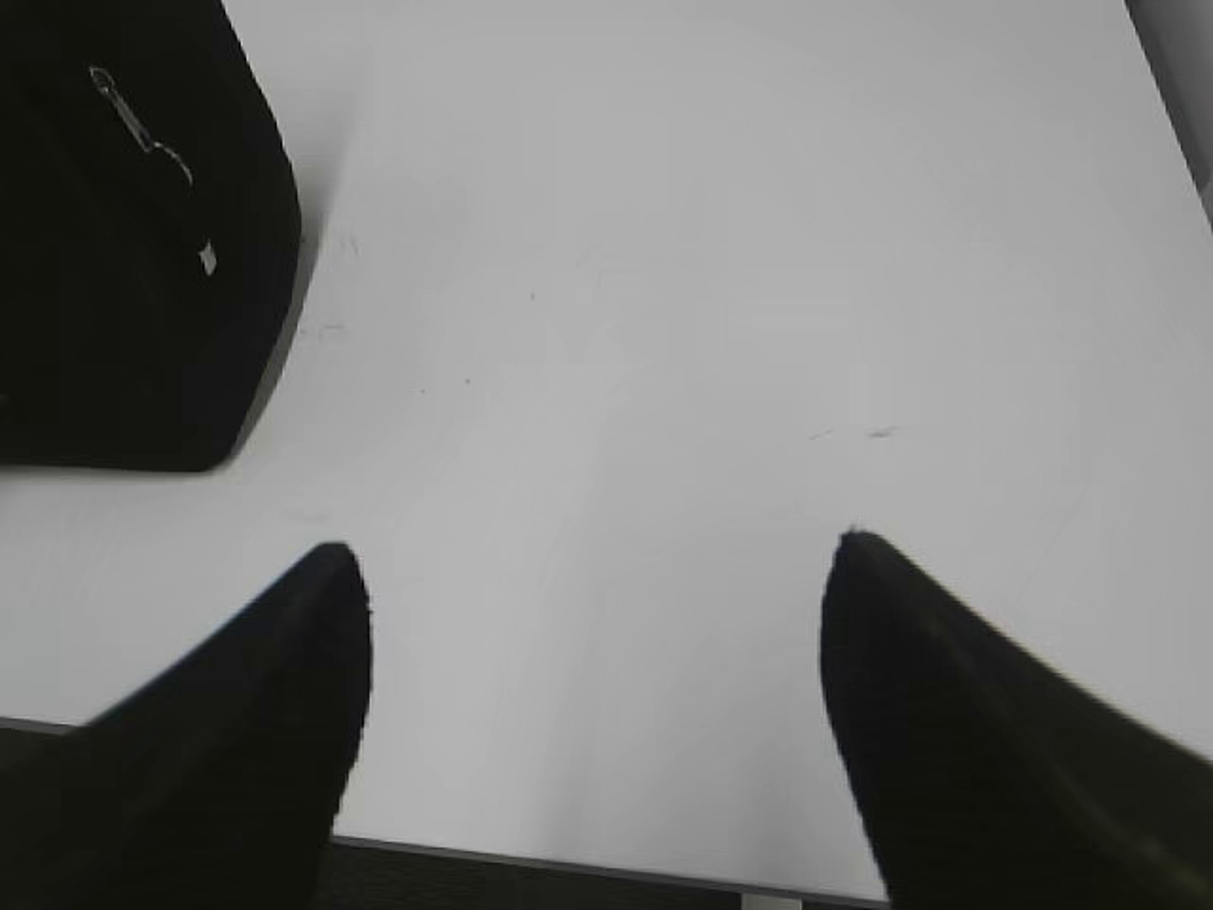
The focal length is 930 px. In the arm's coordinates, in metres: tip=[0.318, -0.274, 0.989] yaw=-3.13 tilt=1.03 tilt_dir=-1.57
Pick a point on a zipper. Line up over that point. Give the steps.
Zipper: at (103, 80)
Going straight down, the gripper lands at: (590, 897)
Gap right in the picture ≈ -0.160 m
Gap up in the picture ≈ 0.227 m
Picture right, in the arm's axes = (cos(yaw), sin(yaw)) = (cos(-3.13), sin(-3.13)) = (-1.000, -0.012)
Picture up, in the arm's axes = (-sin(yaw), cos(yaw)) = (0.012, -1.000)
Move = gap right * picture right + gap up * picture up = -0.160 * (-1.000, -0.012) + 0.227 * (0.012, -1.000) = (0.163, -0.225) m
Target = tip + move = (0.318, -0.274) + (0.163, -0.225) = (0.481, -0.499) m
Length of the move = sqrt(0.163^2 + (-0.225)^2) = 0.278 m
Lined up to begin with (within 0.02 m)? 0.278 >= 0.02, so no
